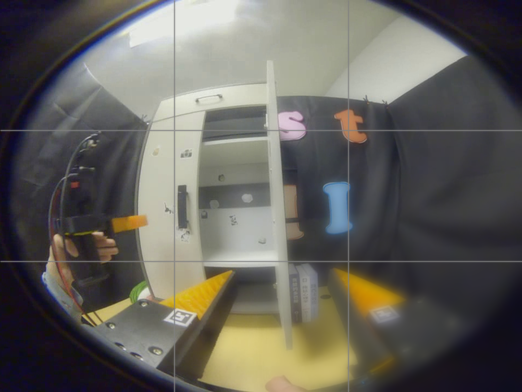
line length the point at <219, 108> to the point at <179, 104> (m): 0.184
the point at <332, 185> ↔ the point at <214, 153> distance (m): 0.609
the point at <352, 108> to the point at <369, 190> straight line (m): 0.646
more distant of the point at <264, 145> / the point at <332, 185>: point at <332, 185>
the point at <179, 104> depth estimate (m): 0.542
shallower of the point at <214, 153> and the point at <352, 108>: point at <214, 153>
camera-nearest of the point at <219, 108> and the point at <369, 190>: point at <219, 108>
